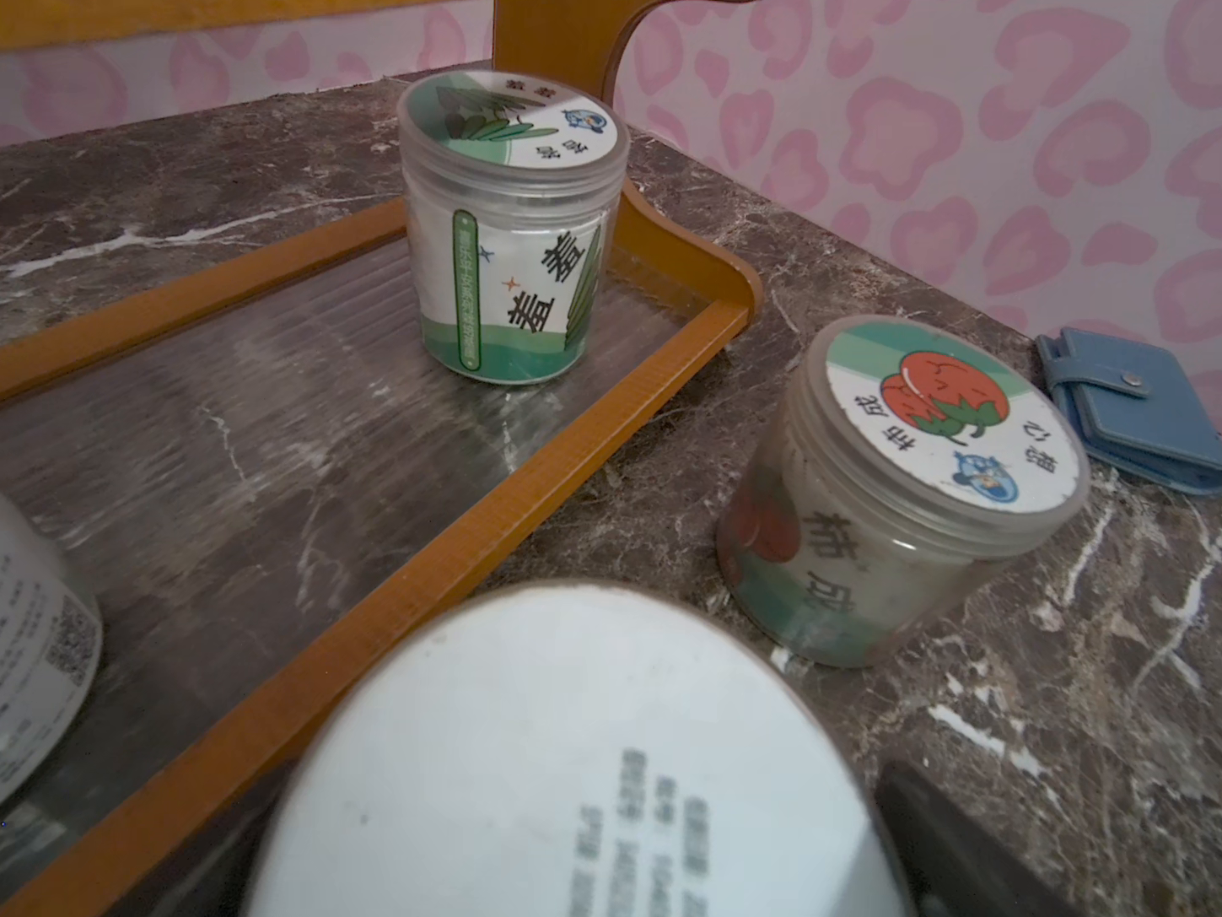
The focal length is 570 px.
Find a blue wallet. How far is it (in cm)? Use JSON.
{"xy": [1134, 419], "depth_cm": 30.9}
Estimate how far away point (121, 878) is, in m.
0.124
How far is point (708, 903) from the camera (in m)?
0.068
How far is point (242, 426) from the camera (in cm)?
22.7
